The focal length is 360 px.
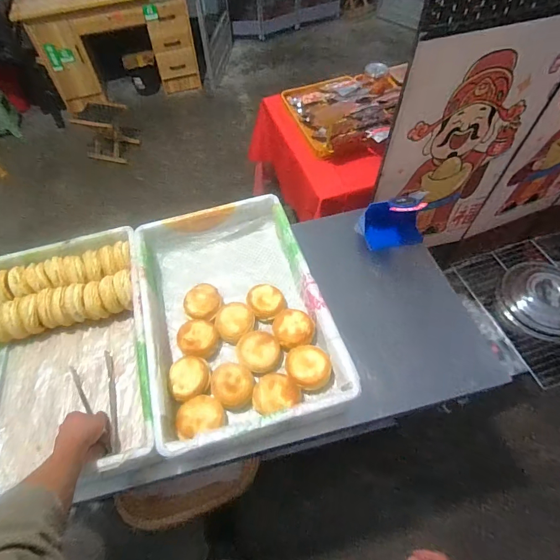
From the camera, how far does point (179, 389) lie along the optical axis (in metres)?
0.819

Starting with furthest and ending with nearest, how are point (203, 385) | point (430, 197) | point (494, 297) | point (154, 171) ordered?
point (154, 171), point (494, 297), point (430, 197), point (203, 385)

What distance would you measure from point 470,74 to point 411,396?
846 millimetres

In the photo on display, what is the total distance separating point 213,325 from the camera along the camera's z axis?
0.922 metres

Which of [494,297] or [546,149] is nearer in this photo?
[546,149]

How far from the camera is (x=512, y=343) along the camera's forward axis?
1.479 m

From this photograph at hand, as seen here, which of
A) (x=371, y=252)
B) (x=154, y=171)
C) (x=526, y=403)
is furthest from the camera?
(x=154, y=171)

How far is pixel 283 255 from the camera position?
1045 mm

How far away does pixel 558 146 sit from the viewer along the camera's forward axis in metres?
1.390

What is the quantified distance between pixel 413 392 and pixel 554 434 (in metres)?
1.205

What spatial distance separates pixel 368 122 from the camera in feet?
4.520

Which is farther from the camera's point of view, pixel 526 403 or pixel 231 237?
pixel 526 403

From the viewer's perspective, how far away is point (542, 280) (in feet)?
4.995

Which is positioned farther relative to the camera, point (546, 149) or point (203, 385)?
point (546, 149)

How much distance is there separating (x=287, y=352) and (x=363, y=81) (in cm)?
129.3

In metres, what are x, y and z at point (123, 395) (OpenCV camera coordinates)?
(-0.378, 0.276, 0.857)

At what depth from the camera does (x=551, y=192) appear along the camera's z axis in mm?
1706

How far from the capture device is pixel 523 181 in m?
1.518

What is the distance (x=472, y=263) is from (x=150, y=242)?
1.411 meters

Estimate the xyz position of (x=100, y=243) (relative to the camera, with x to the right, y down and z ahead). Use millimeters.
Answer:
(-503, -103, 976)

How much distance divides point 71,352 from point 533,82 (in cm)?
146.8

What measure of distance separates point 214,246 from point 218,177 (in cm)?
157.2

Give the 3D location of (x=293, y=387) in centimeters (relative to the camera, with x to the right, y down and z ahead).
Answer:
(2.6, 24.0, 82.7)
